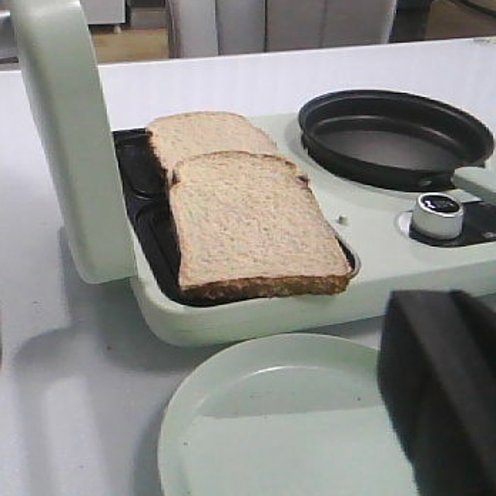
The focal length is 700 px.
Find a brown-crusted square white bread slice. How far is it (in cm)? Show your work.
Location: (254, 231)
Edges: (175, 228), (324, 219)
Size in the image = √((324 − 175)² + (228 − 219)²) = 149 px
Physical size ≈ 10.2 cm
Distance from the camera = focal length × physical size / size in the image = 700 × 10.2 / 149 = 47.9 cm
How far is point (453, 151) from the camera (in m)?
0.62
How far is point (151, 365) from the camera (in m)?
0.45
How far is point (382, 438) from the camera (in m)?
0.41
